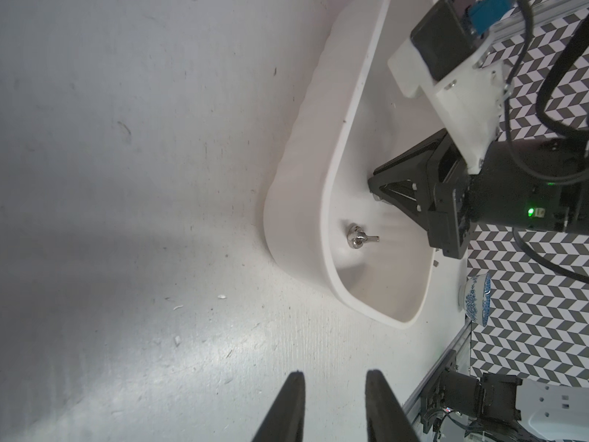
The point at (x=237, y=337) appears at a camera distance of fifteen centimetres.
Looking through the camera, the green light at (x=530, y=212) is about fifteen centimetres away.
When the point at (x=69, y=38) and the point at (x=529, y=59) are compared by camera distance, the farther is the point at (x=529, y=59).
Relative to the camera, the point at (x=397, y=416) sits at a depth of six centimetres.
